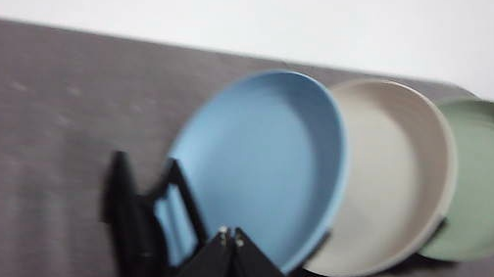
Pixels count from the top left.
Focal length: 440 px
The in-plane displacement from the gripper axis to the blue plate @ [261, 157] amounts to 0.03m right and 0.07m down.
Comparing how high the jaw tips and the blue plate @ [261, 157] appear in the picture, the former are lower.
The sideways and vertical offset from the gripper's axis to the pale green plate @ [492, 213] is 0.27m right and 0.15m down.
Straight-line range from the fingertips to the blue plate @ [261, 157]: 0.27m.
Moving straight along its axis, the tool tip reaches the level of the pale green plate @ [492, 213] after 0.30m.
